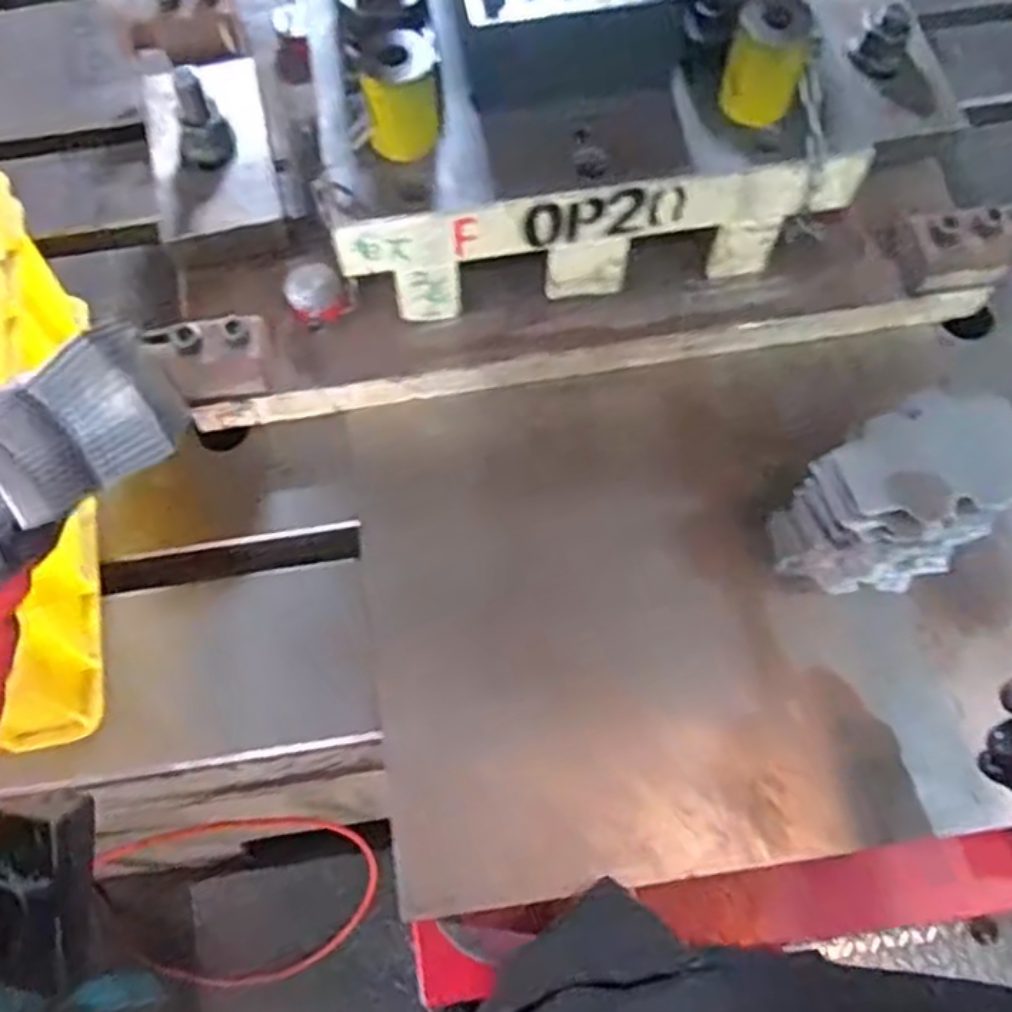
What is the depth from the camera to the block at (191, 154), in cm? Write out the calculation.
Edge pixels: (203, 64), (231, 257)
Actual span across the line of sight ≈ 13.2 cm
Apparent span = √((231 - 203)² + (257 - 64)²) = 195 px
Focal length ≈ 890 px
Depth = focal length × actual span / apparent span = 890 × 13.2 / 195 = 60.2 cm
